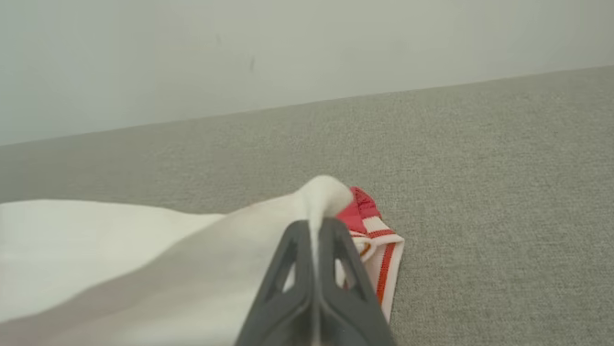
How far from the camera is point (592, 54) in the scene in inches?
20.17

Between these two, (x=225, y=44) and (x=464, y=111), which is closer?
(x=464, y=111)

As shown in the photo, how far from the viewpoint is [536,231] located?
209 mm

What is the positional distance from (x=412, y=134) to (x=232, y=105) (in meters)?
0.345

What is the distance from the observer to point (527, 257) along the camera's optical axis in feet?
0.643

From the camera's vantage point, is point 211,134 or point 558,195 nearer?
point 558,195

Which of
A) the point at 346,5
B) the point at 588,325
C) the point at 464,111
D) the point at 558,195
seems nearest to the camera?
the point at 588,325

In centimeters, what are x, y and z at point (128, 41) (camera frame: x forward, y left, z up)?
(58.6, 22.1, 16.2)

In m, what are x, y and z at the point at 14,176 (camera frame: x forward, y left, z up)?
(0.375, 0.238, -0.003)

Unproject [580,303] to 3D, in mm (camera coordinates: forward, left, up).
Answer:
(171, -111, -53)

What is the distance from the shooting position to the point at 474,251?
205mm

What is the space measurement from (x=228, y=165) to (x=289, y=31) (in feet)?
0.933

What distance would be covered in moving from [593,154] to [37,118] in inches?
26.89

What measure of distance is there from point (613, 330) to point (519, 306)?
3.5cm

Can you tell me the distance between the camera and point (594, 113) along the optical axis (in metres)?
0.302

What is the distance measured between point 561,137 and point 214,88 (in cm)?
43.5

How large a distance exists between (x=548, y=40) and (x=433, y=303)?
1.470 feet

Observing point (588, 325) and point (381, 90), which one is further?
point (381, 90)

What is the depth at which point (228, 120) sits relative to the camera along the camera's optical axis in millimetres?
407

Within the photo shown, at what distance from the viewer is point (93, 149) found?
0.397 m

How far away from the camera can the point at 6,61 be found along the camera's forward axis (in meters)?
0.622

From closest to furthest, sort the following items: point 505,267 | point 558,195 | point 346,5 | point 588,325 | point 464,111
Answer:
1. point 588,325
2. point 505,267
3. point 558,195
4. point 464,111
5. point 346,5

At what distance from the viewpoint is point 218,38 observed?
0.568 m
